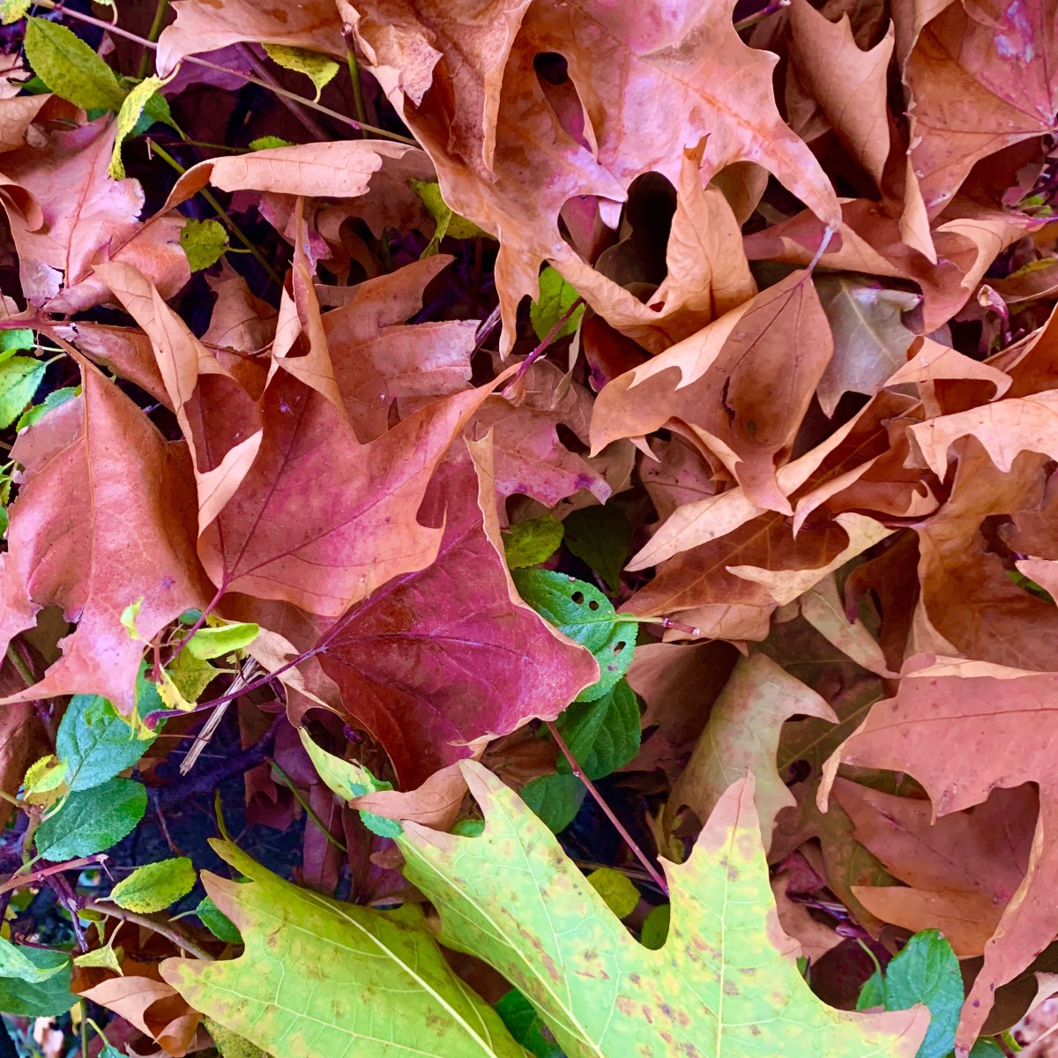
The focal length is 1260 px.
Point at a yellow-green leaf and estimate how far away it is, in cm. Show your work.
Position in the image: (130, 121)
Endpoints: (110, 176), (147, 78)
Span in pixels = sqrt((147 - 110)^2 + (176 - 78)^2) = 105 px
Physical span ≈ 3.3 cm
Distance from the camera = focal length * physical span / span in pixels = 1260 * 3.3 / 105 = 39.6 cm
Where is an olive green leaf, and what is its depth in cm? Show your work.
Position in the image: (70, 67)
Endpoints: (26, 26), (120, 109)
Span in pixels = sqrt((120 - 26)^2 + (109 - 26)^2) = 125 px
Physical span ≈ 4.0 cm
Distance from the camera = focal length * physical span / span in pixels = 1260 * 4.0 / 125 = 40.3 cm
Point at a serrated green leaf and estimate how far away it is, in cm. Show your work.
Position in the image: (582, 621)
Endpoints: (532, 569), (628, 670)
Span in pixels = sqrt((628 - 532)^2 + (670 - 569)^2) = 139 px
Physical span ≈ 4.6 cm
Distance from the camera = focal length * physical span / span in pixels = 1260 * 4.6 / 139 = 41.7 cm
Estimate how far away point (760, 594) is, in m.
0.416
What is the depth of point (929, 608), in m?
0.430
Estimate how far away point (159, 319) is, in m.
0.364
